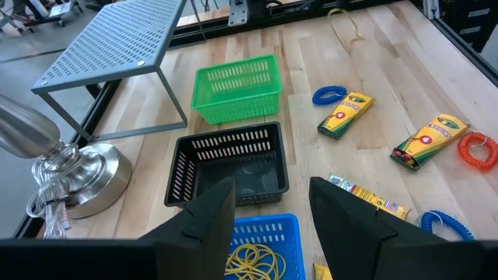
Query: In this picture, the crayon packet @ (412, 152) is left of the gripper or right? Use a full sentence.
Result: Relative to my fingers, the crayon packet @ (412, 152) is on my right.
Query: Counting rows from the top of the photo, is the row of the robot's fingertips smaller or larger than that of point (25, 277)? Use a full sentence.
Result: The row number is smaller for the robot's fingertips.
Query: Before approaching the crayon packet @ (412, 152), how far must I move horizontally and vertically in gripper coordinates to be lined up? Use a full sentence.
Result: Aligning the claw with the crayon packet @ (412, 152) in the end effector's frame takes 198 mm to the right and 67 mm down.
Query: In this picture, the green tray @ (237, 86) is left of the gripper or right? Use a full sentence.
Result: Relative to my fingers, the green tray @ (237, 86) is on my left.
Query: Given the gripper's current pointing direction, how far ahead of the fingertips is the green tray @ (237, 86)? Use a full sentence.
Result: Along where the gripper points, the separation between its tips and the green tray @ (237, 86) is 411 mm.
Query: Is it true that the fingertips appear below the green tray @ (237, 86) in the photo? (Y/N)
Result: Y.
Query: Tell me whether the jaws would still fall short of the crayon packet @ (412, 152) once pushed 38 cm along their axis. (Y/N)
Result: N
